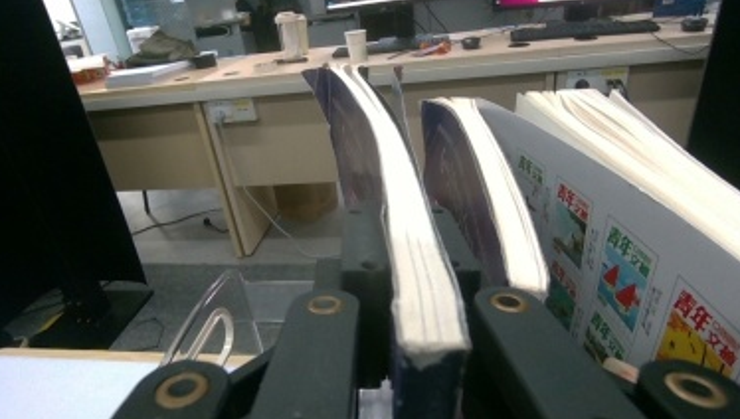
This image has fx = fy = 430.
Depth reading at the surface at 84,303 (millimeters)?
1460
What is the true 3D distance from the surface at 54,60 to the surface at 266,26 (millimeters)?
3370
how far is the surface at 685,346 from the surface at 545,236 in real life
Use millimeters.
77
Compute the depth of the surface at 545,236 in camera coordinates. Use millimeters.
188
